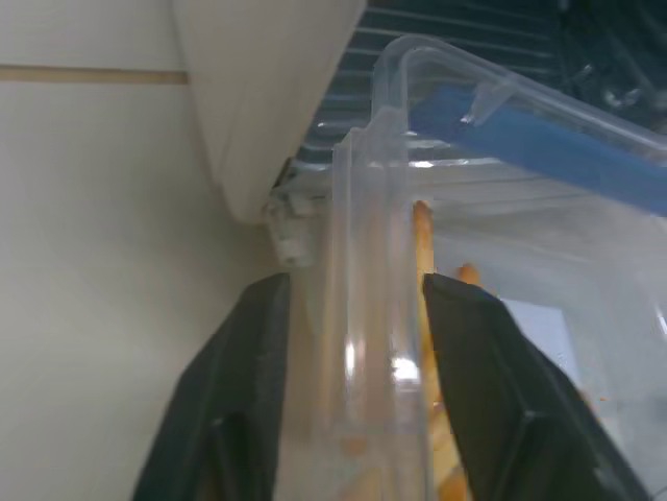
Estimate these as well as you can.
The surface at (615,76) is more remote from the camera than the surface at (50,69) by 0.070 m.
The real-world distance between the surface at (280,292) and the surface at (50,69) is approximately 0.176 m.
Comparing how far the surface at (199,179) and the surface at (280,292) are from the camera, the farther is the surface at (199,179).
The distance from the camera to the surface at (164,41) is 0.206 m.
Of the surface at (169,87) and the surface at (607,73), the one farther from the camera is the surface at (607,73).
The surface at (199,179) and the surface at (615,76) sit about 0.256 m from each other.
